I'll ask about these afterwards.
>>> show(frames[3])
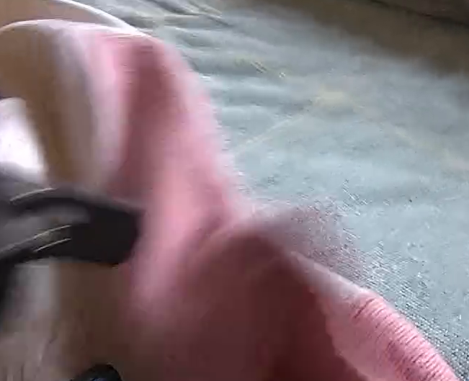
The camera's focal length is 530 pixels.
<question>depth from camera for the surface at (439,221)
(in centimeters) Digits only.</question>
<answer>21.0</answer>
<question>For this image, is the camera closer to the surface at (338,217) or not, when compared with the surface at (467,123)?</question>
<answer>yes</answer>
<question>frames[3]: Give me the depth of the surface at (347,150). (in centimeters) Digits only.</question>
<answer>24.9</answer>
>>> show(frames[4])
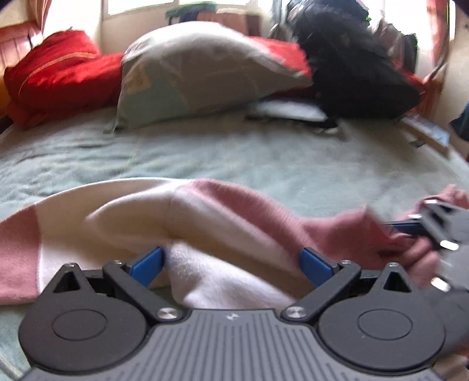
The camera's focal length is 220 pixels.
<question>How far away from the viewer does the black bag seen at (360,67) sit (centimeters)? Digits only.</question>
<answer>36.3</answer>
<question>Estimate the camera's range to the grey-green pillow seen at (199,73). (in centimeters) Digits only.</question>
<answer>40.7</answer>
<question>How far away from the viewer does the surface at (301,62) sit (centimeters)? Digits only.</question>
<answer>59.9</answer>
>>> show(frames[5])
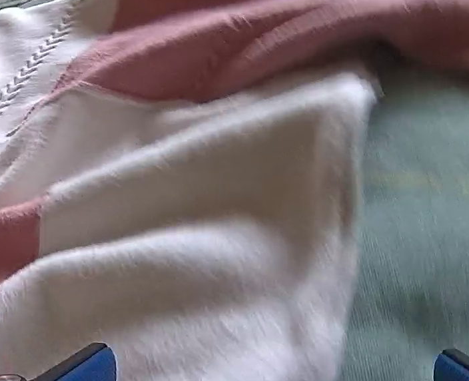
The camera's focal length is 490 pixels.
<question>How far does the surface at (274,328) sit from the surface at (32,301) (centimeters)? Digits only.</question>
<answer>10.5</answer>
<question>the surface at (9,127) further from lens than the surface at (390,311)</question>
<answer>yes</answer>
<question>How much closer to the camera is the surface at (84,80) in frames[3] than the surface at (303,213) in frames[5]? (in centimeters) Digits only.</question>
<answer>2.9</answer>
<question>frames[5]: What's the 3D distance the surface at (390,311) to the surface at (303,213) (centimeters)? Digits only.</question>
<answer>5.2</answer>
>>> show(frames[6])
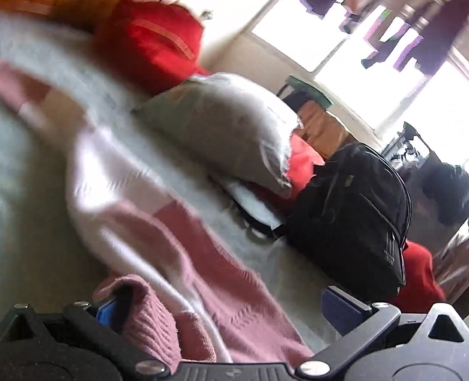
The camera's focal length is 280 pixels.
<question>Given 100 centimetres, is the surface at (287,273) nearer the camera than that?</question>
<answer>yes</answer>
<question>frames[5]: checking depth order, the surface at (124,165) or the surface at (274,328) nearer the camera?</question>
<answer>surface at (274,328)</answer>
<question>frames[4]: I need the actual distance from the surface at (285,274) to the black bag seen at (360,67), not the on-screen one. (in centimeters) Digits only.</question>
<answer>48.4</answer>
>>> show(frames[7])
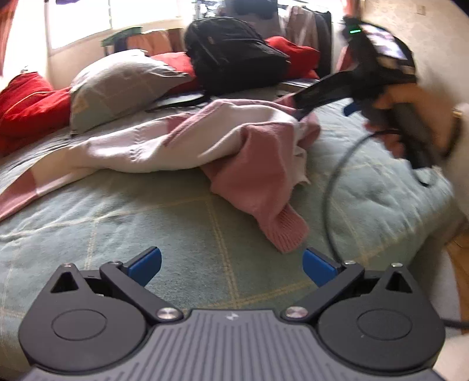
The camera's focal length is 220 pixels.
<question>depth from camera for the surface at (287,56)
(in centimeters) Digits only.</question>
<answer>66.3</answer>
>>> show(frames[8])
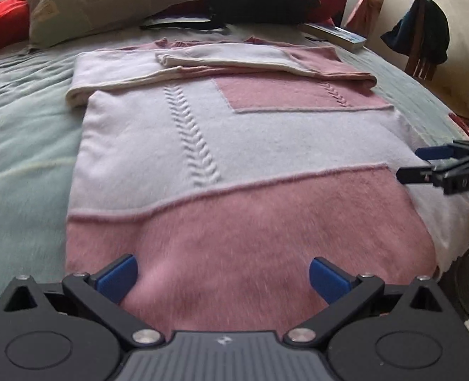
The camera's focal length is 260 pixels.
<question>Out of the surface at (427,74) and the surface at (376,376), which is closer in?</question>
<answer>surface at (376,376)</answer>
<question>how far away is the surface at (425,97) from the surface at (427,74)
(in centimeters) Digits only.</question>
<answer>98.3</answer>
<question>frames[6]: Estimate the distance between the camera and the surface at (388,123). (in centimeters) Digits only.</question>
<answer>220.7</answer>
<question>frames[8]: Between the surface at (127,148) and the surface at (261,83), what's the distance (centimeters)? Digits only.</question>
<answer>20.3</answer>
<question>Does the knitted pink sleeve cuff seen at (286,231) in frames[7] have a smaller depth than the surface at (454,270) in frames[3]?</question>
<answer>no</answer>
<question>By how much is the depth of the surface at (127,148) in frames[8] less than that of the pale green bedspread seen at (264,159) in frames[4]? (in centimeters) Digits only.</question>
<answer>10.8</answer>
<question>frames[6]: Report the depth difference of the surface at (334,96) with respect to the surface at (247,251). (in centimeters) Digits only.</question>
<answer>179.6</answer>
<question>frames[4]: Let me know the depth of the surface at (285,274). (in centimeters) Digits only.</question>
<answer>13.6</answer>
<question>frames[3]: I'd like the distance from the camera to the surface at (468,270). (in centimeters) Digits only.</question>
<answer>18.4</answer>
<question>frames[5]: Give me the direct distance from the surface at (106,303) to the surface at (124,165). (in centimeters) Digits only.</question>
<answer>6.7</answer>
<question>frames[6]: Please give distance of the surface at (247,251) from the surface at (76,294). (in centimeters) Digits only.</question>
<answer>33.3</answer>
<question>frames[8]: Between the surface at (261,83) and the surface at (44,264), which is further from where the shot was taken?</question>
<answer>surface at (261,83)</answer>
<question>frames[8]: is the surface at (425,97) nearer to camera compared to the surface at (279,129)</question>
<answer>no</answer>
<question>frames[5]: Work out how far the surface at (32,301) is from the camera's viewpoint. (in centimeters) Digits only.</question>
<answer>19.9</answer>
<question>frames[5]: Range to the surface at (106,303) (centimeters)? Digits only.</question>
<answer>20.0</answer>
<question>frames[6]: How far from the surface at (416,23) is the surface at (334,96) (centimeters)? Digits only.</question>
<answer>104.5</answer>
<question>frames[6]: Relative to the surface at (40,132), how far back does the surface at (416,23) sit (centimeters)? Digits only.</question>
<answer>108.0</answer>
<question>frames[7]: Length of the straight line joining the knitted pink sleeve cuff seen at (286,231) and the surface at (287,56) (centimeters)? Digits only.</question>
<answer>72.2</answer>
